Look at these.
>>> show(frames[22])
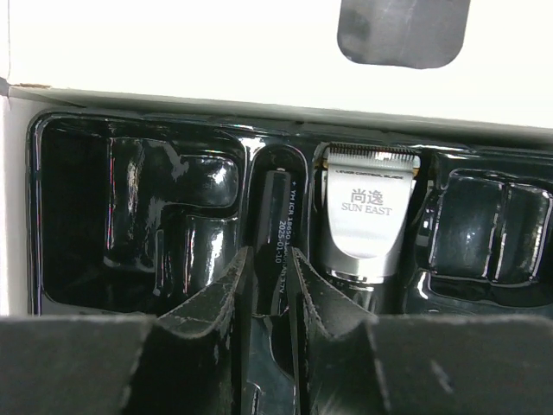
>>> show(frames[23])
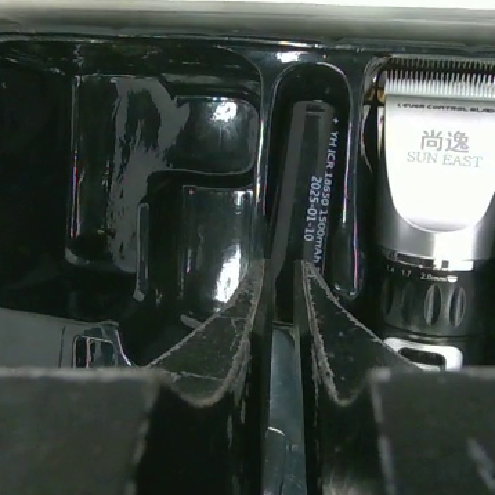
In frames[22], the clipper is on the right.
